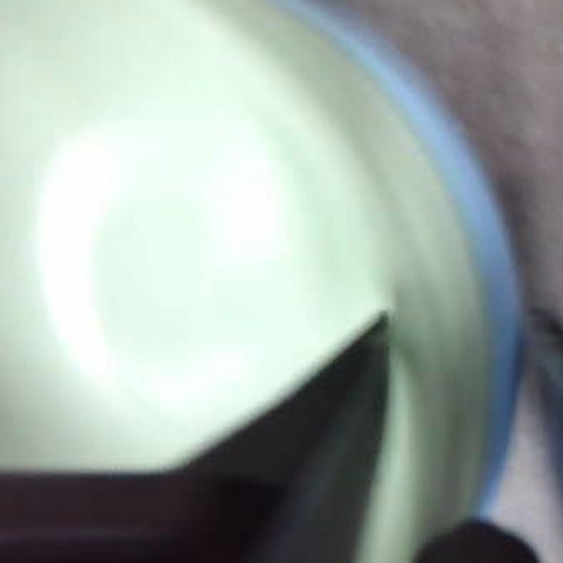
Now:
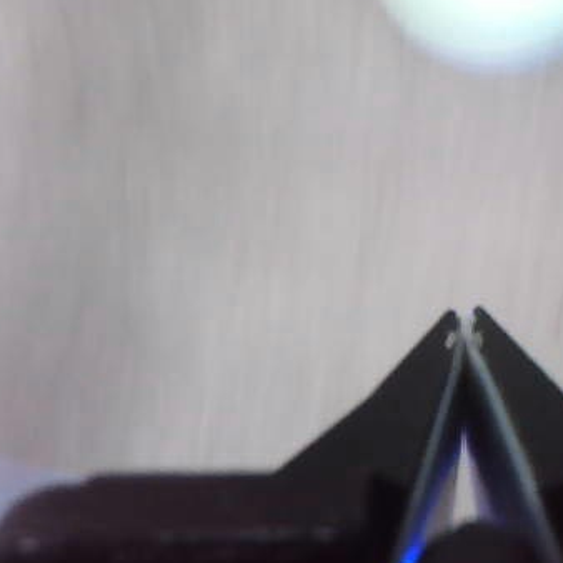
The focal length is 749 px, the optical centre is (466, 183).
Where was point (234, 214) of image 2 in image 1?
out of view
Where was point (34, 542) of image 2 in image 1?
on the gripper
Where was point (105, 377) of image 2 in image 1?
out of view
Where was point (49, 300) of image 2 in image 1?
out of view
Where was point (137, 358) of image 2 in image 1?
out of view
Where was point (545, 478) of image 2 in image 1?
on the gripper
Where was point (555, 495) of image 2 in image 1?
on the gripper
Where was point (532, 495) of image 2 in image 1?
on the gripper
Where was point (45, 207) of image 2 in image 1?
out of view
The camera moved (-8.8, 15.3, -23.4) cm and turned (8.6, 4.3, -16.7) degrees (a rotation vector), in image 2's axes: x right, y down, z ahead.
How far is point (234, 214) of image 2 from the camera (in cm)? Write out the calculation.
Same point in image 1: out of view, so can't triangulate
Estimated depth ≈ 40.9 cm
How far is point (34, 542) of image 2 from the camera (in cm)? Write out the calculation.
Same point in image 1: it moves with the camera, so can't triangulate
Estimated depth ≈ 5.2 cm
